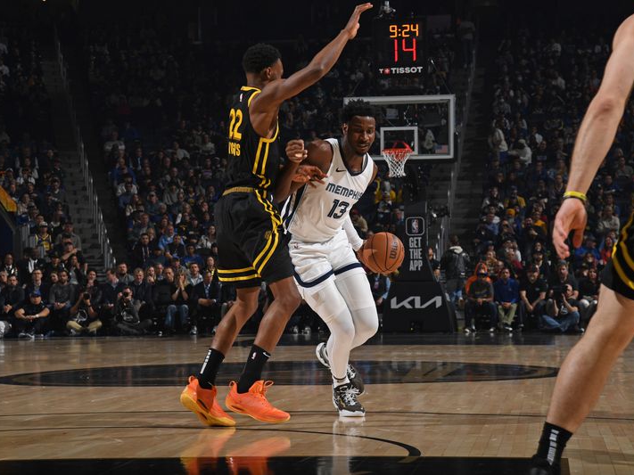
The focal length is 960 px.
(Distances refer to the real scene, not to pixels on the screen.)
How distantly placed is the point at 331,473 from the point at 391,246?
3159mm

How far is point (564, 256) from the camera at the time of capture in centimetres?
302

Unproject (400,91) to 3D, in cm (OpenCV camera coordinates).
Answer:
(127, -222, 1467)

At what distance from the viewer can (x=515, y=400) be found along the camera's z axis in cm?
605

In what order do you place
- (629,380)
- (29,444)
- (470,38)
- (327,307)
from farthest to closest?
(470,38), (629,380), (327,307), (29,444)

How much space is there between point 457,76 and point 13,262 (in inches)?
466

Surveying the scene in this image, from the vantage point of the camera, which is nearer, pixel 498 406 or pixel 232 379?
pixel 498 406

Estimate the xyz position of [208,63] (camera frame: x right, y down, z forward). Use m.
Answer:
(-2.80, -4.48, 24.86)

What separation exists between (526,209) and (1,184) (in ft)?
33.7

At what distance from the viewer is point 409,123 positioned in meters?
14.5

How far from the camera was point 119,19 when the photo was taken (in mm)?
26367

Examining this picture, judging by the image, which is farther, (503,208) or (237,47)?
(237,47)

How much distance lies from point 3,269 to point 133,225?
2.93 meters

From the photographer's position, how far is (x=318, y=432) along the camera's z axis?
480 cm

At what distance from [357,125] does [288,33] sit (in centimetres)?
2169

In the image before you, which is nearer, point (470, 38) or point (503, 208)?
point (503, 208)

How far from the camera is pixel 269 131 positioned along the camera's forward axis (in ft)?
17.1

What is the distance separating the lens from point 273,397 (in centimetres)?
642

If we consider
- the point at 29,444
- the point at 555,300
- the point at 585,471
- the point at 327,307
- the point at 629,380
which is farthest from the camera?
the point at 555,300

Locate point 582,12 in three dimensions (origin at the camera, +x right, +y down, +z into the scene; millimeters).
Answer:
(7088, -6017, 25725)

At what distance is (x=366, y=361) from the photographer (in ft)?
31.2

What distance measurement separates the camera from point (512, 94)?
859 inches

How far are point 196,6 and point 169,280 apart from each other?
13.2 meters
